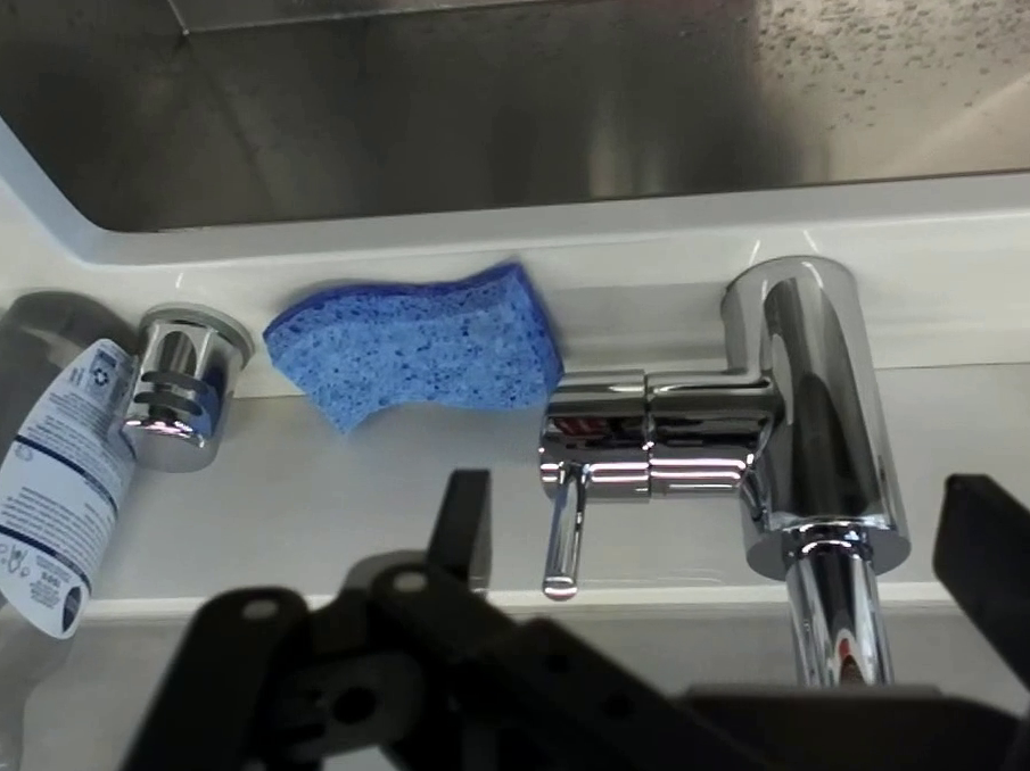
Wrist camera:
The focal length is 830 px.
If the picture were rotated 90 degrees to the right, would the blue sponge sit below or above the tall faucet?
Above
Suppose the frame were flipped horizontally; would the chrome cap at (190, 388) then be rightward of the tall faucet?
Yes
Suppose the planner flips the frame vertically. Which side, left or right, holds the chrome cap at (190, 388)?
Left
